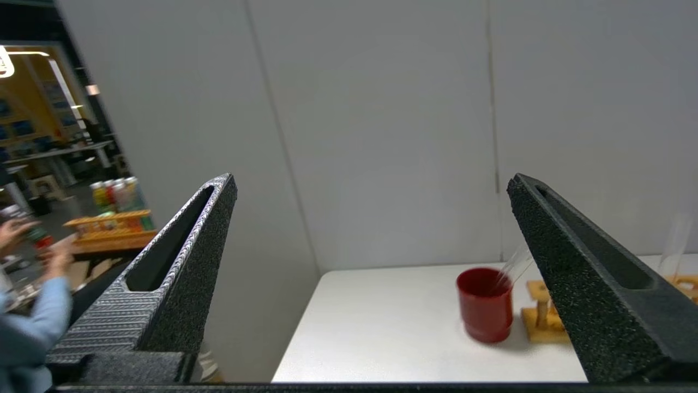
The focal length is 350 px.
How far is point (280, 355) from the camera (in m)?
0.990
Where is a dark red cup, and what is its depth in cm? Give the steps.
Pixel: (486, 301)
Edge pixels: (483, 267), (485, 342)
Size in pixels = sqrt((485 - 483)**2 + (342 - 267)**2) = 75 px
Real size ~ 11.1 cm
Distance from the camera = focal length * real size / size in pixels = 350 * 11.1 / 75 = 51.8 cm
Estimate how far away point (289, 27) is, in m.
0.641
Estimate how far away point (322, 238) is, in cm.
80.8
